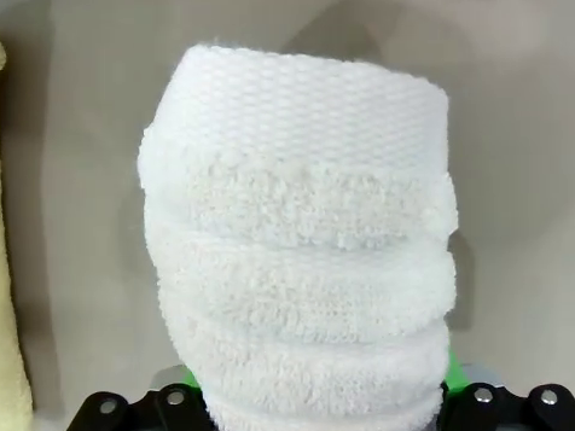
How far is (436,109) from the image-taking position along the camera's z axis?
85 mm

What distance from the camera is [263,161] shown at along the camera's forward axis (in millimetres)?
78

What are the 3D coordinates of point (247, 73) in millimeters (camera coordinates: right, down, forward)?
(-8, -26, 78)

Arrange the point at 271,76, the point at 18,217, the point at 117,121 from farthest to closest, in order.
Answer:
the point at 18,217 > the point at 117,121 > the point at 271,76

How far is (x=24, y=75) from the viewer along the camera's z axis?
0.16 metres

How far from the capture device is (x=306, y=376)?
8.6 centimetres

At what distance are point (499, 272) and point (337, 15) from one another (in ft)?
0.33

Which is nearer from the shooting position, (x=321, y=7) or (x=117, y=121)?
(x=321, y=7)

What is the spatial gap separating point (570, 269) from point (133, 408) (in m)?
0.14

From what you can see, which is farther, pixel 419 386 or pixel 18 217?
pixel 18 217

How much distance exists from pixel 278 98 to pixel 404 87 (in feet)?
0.08

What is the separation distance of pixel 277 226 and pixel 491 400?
0.07 m

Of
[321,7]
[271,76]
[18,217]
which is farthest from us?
[18,217]

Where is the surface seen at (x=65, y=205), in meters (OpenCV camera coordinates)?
(-0.091, -0.004, 0.165)

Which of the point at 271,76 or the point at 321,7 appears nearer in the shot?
the point at 271,76

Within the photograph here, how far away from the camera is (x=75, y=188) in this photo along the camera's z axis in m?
0.16

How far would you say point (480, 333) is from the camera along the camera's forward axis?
0.466 feet

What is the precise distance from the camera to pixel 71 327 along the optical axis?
0.18 metres

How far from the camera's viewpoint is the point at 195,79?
82 mm

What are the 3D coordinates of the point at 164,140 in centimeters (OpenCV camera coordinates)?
(-2.5, -1.5, 8.5)

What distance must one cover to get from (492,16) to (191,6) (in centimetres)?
9.9

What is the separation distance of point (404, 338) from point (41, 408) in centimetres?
21.6

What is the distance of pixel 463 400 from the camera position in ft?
0.31
